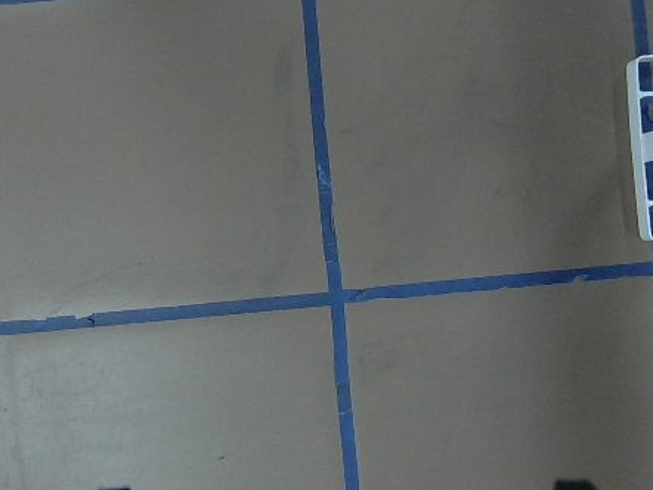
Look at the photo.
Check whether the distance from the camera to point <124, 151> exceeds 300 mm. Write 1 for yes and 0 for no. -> 1
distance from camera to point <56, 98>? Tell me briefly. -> Point <56, 98> sits 484 mm from the camera.
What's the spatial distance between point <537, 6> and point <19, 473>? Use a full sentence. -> Point <19, 473> lies at a distance from point <537, 6> of about 504 mm.
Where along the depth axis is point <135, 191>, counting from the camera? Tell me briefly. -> The image puts point <135, 191> at a depth of 489 mm.
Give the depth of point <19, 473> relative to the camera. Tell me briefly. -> Point <19, 473> is at a depth of 489 mm.
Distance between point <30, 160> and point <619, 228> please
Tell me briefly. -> As the crow flies, point <30, 160> to point <619, 228> is 428 mm.
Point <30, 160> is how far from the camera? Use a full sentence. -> In this image, the depth of point <30, 160> is roughly 484 mm.
